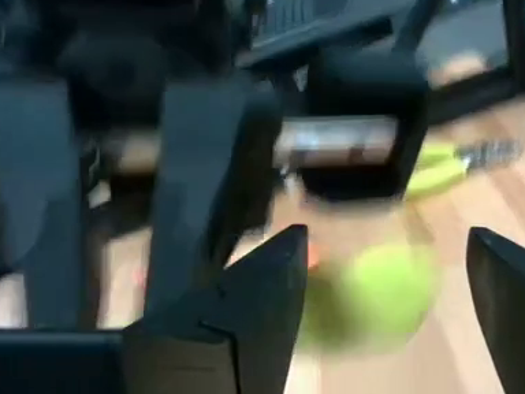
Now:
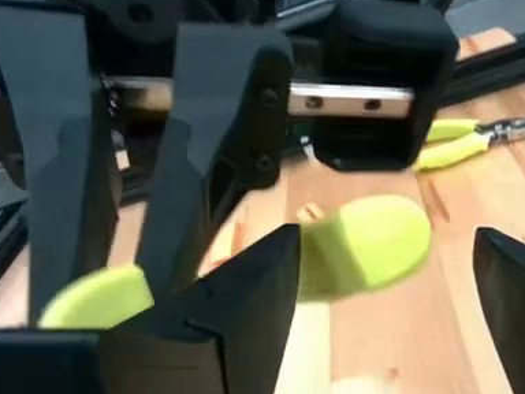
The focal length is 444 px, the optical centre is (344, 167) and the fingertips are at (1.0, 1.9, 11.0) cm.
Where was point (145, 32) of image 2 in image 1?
[127, 91]
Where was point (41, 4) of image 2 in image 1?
[19, 74]
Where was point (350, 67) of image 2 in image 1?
[332, 110]
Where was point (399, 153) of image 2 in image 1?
[384, 191]
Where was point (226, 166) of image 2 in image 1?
[219, 218]
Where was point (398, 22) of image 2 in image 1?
[377, 76]
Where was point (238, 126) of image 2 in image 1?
[229, 183]
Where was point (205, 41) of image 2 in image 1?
[192, 103]
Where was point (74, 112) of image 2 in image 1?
[60, 181]
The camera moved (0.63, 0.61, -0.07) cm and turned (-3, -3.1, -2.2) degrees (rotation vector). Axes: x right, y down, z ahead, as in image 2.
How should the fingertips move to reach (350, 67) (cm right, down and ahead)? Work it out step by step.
Match in image 1: (332, 110)
Lens distortion: small
Without the rotation = (332, 110) rotated by (3, 3.1, 2.2) degrees = (359, 86)
Shift in y = 86 - 67 = 19 px
Pixels from centre = 86 - 167 = -81 px
Depth = (focal length * move down - pixels from centre * move ahead) / shift = (444 * 0.61 - (-81) * (-0.07)) / 19 = (270.84 - 5.67) / 19 = 265.17 / 19 = 14.0 cm
Right of the camera = (x - centre x) * depth / focal length = (350 - 344) * 14.0 / 444 = 0.2 cm
Down from the camera = (y - centre y) * depth / focal length = (67 - 167) * 14.0 / 444 = -3.2 cm
Offset = (right, down, depth) - fingertips = (0.2, -3.2, 14.0) - (1.0, 1.9, 11.0) = (-0.8, -5.1, 3.0) cm
Is that point where the fingertips would close? no
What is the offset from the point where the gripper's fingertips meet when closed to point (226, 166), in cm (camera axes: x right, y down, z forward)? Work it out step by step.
Match in image 1: (219, 218)
Lens distortion: small
Without the rotation = (219, 218) rotated by (3, 3.1, 2.2) degrees = (244, 190)
Shift in y = 190 - 166 = 24 px
Pixels from centre = 190 - 167 = 23 px
Depth = (focal length * move down - pixels from centre * move ahead) / shift = (444 * 0.61 - 23 * (-0.07)) / 24 = (270.84 - (-1.61)) / 24 = 272.45 / 24 = 11.4 cm
Right of the camera = (x - centre x) * depth / focal length = (226 - 344) * 11.4 / 444 = -3.0 cm
Down from the camera = (y - centre y) * depth / focal length = (166 - 167) * 11.4 / 444 = 0.0 cm
Offset = (right, down, depth) - fingertips = (-3.0, 0.0, 11.4) - (1.0, 1.9, 11.0) = (-4.0, -1.9, 0.4) cm
Is that point where the fingertips would close? maybe
